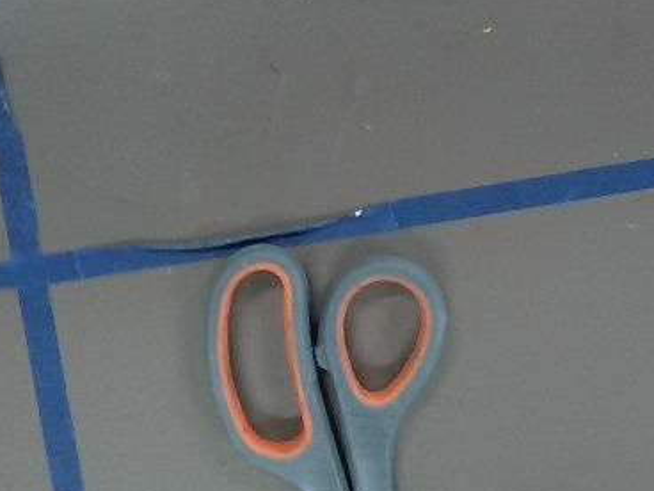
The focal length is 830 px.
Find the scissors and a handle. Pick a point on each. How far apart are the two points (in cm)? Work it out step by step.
Scissors: pixel (350, 431), depth ≈ 26.7 cm
Handle: pixel (308, 461), depth ≈ 26.7 cm
Difference across the image ≈ 1.7 cm
Depth difference = 26.7 - 26.7 = 0.0 cm
Total distance = √(difference across the image² + depth difference²) = √(1.7² + 0.0²) = 1.7 cm
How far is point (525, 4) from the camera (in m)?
0.268
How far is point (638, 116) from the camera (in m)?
0.273
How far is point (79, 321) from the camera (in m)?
0.266
